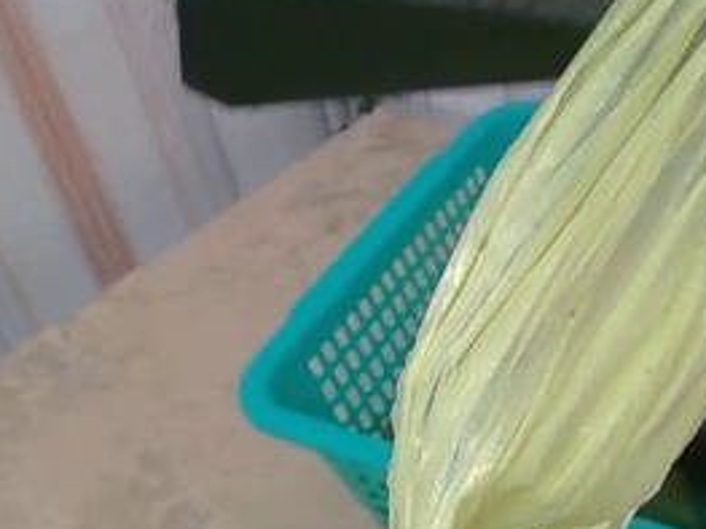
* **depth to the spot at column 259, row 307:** 66.9 centimetres
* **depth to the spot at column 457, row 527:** 9.3 centimetres
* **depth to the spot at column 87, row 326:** 69.5 centimetres
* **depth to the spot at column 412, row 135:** 80.4 centimetres
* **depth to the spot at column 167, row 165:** 81.7 centimetres
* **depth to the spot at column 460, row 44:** 11.0 centimetres
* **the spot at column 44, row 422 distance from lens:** 62.6 centimetres
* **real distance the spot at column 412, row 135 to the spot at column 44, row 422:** 34.4 centimetres
